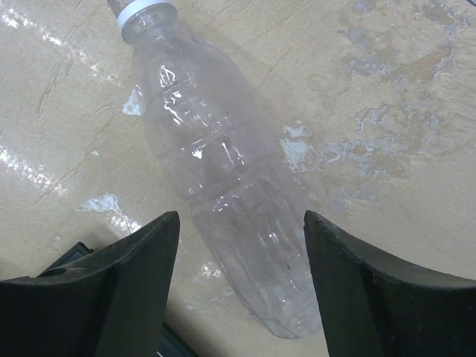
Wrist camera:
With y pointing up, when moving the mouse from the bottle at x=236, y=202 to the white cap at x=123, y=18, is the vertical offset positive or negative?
Positive.
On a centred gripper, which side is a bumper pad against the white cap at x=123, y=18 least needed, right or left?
Right.
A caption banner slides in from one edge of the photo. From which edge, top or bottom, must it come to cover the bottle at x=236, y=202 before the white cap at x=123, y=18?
Bottom.
